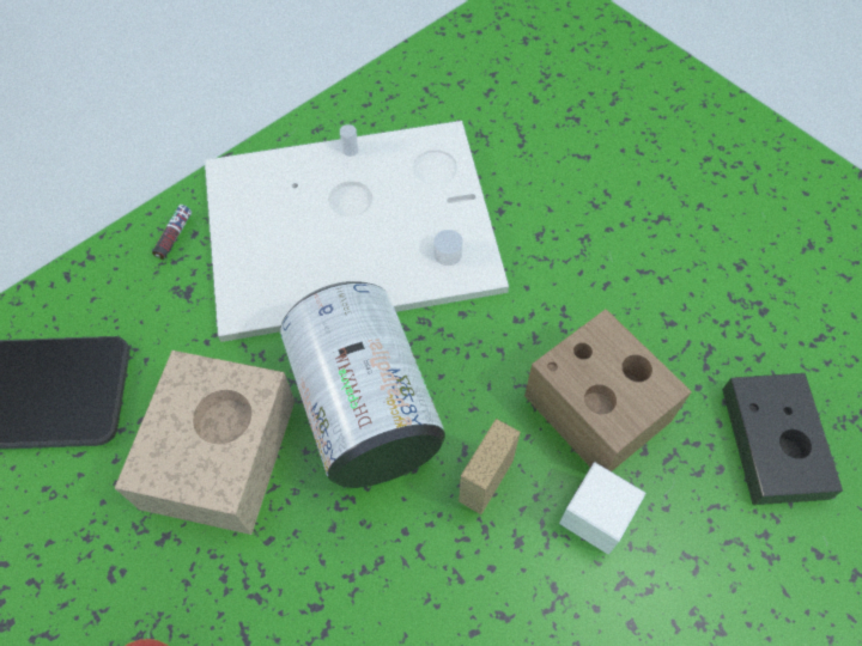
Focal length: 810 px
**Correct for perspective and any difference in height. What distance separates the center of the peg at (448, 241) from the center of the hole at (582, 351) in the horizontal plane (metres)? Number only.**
0.129

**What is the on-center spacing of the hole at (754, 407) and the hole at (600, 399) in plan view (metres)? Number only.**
0.104

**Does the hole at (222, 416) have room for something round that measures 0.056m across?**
No.

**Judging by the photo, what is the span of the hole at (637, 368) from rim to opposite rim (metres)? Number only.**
0.019

